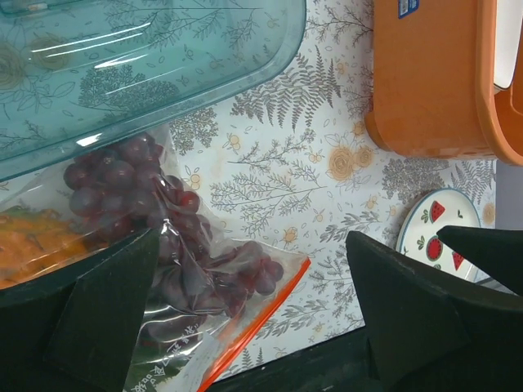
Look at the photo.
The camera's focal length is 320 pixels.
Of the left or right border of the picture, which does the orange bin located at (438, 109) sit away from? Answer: Left
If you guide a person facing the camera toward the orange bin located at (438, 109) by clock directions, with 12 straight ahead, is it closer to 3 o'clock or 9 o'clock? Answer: 9 o'clock
